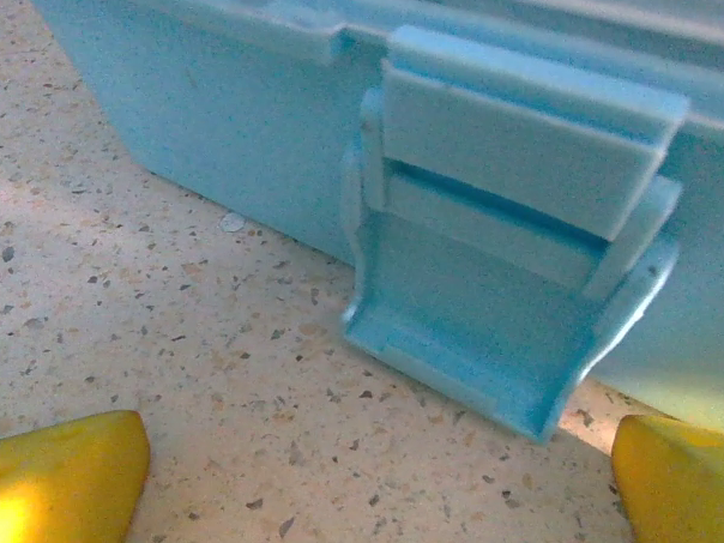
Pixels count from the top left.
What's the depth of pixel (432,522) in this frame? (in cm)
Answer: About 8.8 centimeters from the camera.
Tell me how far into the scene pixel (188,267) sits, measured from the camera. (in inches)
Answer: Looks like 5.0 inches.
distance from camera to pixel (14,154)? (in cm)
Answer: It's about 15.9 centimeters away.
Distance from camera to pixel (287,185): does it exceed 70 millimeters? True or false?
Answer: true
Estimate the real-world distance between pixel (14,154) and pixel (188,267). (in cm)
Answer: They're about 8.8 centimeters apart.
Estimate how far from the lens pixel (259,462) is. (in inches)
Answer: That's 3.8 inches.
